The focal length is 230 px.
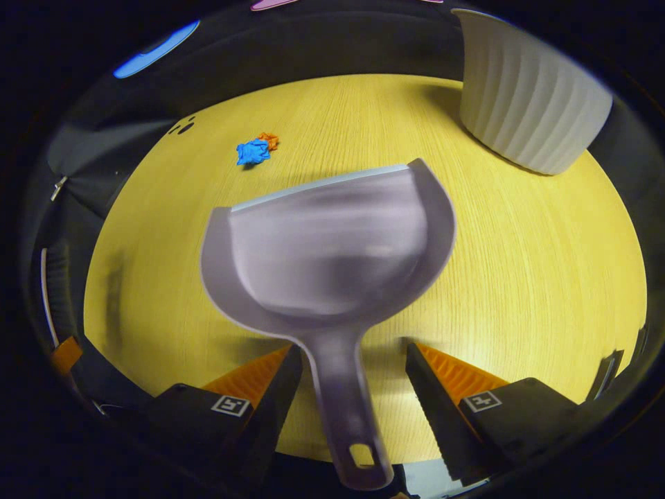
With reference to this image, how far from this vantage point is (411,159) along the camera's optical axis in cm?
20.5

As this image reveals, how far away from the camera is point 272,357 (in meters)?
0.122

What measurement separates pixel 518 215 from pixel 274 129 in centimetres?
33.5

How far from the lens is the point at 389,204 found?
0.177 meters

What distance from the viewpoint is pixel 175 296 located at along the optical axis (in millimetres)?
192

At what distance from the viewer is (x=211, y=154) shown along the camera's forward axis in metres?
0.285

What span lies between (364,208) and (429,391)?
15.8cm

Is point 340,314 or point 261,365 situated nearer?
point 261,365

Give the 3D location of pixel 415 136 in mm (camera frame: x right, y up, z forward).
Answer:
(96, 156, 221)

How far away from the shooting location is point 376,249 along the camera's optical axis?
0.167 metres

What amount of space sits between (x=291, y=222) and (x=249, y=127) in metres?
0.256

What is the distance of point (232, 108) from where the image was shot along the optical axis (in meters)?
0.371

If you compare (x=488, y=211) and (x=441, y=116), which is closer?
(x=488, y=211)

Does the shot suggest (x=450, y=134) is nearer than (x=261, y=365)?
No

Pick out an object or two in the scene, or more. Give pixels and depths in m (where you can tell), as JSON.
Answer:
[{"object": "garbage bin", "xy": [529, 104]}, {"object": "trash", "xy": [254, 150], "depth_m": 0.231}, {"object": "desktop", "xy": [529, 256], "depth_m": 0.139}, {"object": "dustpan", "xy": [328, 256], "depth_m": 0.173}]

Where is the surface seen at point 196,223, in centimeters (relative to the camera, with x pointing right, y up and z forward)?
(-16.2, 3.6, 22.5)

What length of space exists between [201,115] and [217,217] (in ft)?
1.666

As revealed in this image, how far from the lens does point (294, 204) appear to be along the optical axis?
0.194 m
